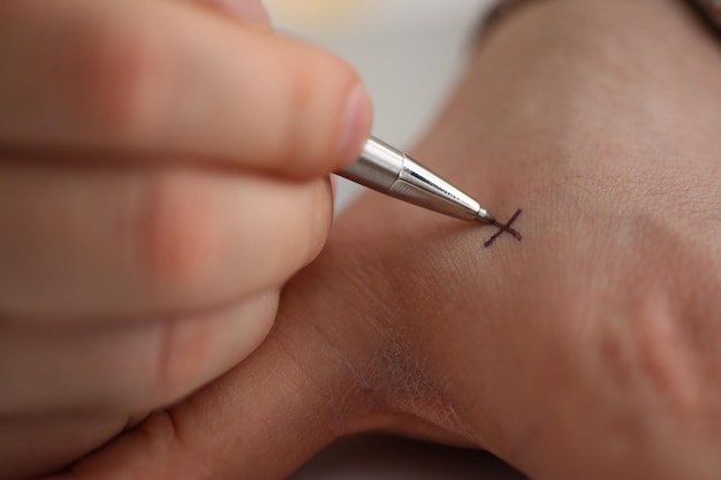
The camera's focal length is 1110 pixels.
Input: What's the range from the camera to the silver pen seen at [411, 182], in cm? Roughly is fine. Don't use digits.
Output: Twenty centimetres
